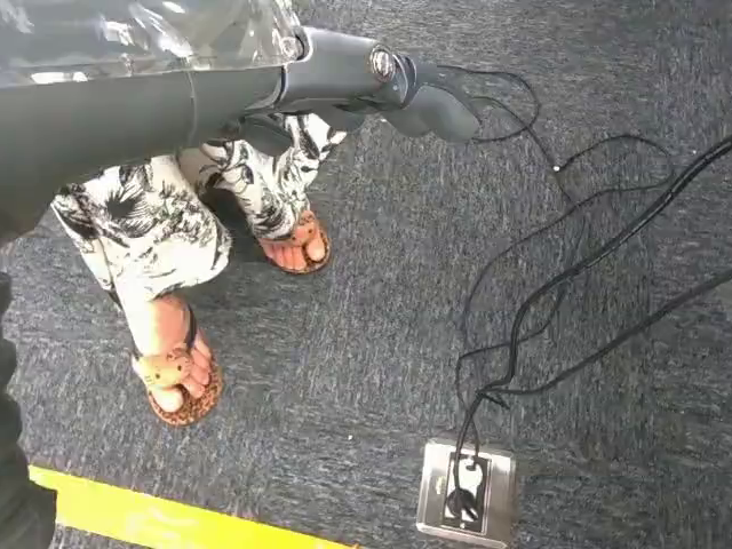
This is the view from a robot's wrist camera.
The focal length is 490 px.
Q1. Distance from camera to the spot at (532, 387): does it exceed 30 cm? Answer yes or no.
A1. Yes

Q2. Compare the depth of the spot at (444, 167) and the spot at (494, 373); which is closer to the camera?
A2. The spot at (494, 373)

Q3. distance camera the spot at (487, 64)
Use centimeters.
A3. 85.1 cm

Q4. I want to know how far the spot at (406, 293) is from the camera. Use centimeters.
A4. 72.8 cm

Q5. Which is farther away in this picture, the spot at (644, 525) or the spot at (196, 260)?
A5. The spot at (644, 525)

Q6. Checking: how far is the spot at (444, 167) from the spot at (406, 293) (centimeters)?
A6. 22.1 cm

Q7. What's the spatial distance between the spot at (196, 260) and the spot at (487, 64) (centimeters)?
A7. 62.0 cm

